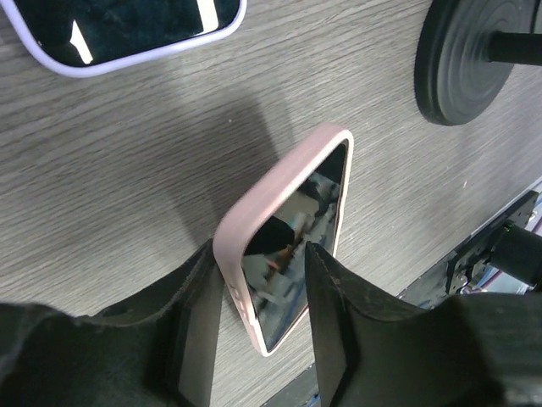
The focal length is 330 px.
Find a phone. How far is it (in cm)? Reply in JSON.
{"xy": [81, 38], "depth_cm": 10.1}
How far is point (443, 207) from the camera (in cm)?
32.8
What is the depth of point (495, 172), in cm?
36.9
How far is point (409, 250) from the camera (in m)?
0.325
